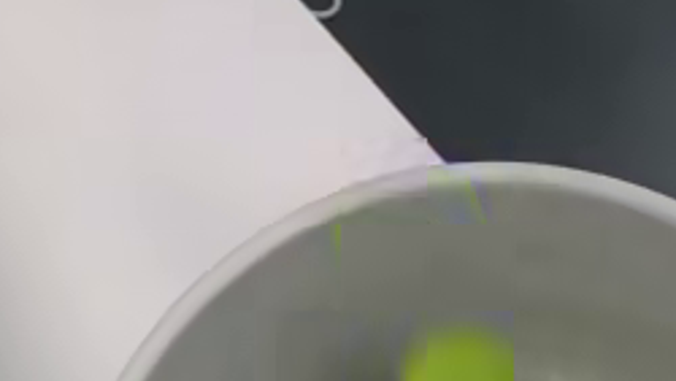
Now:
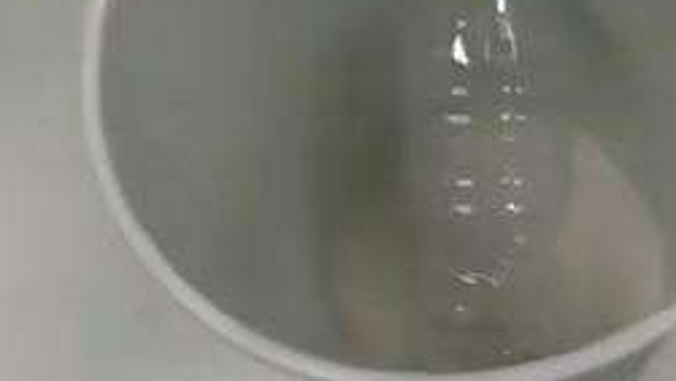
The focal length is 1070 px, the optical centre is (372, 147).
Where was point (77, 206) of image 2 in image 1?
out of view
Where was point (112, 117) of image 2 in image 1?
out of view
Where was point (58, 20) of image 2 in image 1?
out of view
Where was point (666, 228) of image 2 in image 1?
out of view
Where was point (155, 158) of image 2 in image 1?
out of view
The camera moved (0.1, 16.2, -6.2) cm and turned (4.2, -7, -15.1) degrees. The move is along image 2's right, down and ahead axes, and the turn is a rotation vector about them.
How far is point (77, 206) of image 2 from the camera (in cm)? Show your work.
In image 1: out of view, so can't triangulate
Depth by eye: about 55.2 cm
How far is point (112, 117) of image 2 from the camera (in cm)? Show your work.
In image 1: out of view, so can't triangulate
Depth by eye: about 30.4 cm
